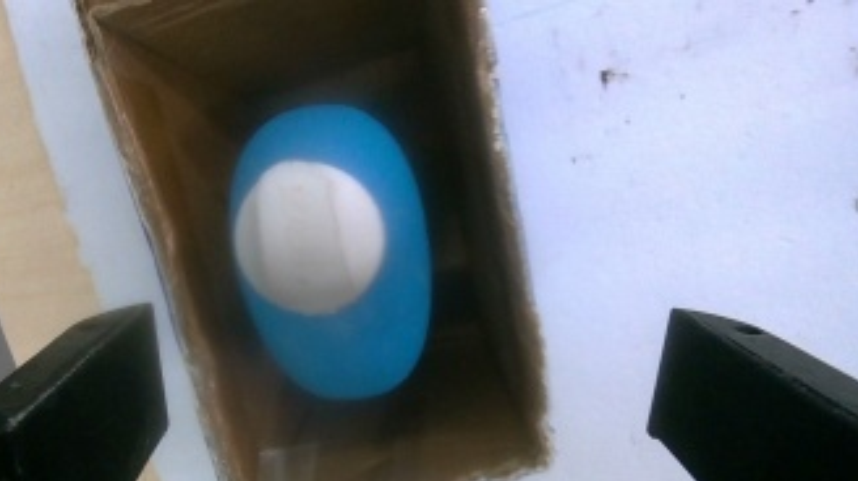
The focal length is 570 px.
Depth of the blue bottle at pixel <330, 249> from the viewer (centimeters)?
Roughly 11.8 centimeters
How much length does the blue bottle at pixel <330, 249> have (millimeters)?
Roughly 78 millimeters
